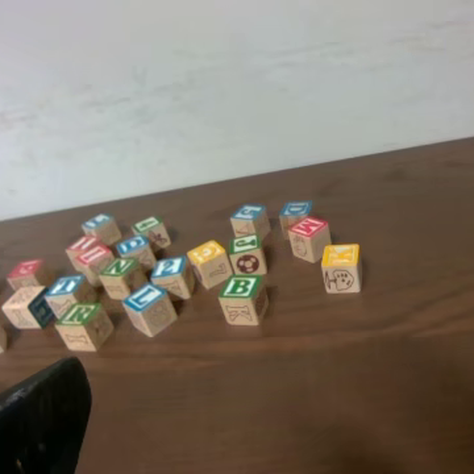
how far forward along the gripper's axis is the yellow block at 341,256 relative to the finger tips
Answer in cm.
About 25.4 centimetres, forward only.
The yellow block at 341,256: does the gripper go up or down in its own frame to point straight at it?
It's down in the gripper's frame.
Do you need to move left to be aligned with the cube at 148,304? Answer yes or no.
yes
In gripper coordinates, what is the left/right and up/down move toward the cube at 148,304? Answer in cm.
It's 12.5 centimetres left and 13.1 centimetres down in the gripper's frame.
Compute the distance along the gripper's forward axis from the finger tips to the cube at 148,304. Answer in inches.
Around 9.0 inches forward.
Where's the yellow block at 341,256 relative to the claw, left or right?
Right for the yellow block at 341,256.
